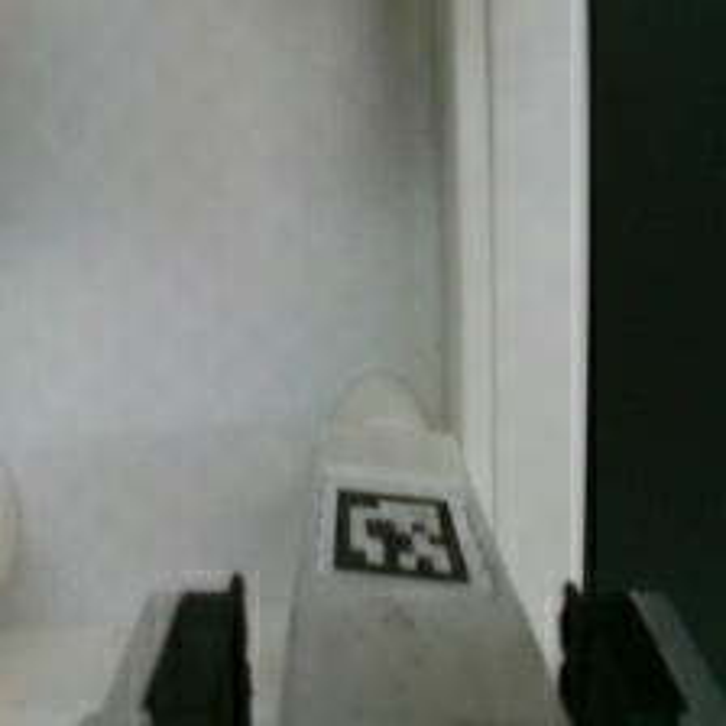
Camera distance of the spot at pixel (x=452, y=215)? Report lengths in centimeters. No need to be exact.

Depth: 12 centimeters.

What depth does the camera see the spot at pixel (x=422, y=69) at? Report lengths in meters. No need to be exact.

Approximately 0.13 meters.

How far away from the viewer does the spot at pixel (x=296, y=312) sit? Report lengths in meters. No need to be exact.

Around 0.14 meters.

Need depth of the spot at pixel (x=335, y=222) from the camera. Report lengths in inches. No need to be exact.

The depth is 5 inches.

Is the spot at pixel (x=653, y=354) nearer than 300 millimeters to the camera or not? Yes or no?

yes

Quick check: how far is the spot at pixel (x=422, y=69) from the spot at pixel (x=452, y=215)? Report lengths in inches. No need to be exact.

Best guess: 1 inch.

